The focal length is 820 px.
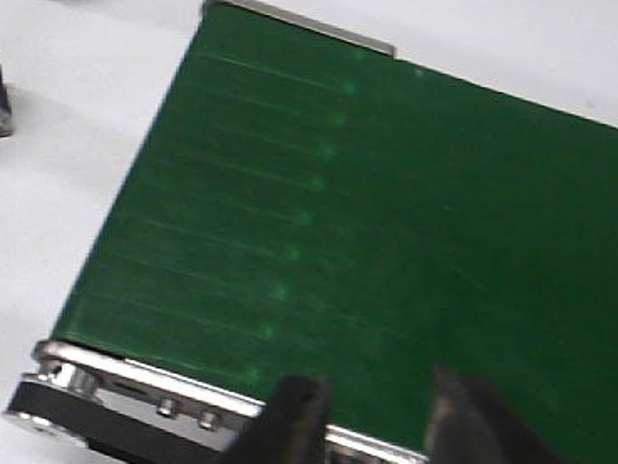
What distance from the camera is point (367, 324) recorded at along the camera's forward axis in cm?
28.0

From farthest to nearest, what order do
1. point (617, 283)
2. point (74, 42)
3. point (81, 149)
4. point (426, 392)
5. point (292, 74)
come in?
point (74, 42) → point (81, 149) → point (292, 74) → point (617, 283) → point (426, 392)

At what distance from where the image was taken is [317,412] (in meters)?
0.109

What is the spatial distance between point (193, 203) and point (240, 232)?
0.020 metres

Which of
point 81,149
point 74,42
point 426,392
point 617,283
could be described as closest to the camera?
point 426,392

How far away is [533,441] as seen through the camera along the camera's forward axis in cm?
9.8

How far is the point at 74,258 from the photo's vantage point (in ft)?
1.175

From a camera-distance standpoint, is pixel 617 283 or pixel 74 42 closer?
pixel 617 283

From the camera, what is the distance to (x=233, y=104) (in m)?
0.314

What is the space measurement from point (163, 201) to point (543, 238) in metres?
0.138

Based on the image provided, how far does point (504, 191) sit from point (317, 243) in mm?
75

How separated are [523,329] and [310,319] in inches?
2.93

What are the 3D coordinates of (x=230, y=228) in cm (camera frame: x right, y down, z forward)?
(-2.7, -0.1, 29.2)

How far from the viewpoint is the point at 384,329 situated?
11.00 inches

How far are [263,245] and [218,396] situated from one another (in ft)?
0.181

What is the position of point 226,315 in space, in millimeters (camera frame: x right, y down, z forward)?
(-27, 28, 278)

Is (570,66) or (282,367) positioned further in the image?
(570,66)

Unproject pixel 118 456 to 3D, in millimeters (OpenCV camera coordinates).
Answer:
(-64, 75, 283)

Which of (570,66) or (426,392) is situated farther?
(570,66)

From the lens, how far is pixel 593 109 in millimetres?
407

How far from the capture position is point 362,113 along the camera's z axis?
0.316 metres

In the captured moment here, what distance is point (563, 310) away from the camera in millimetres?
286

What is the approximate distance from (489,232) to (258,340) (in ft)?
0.306
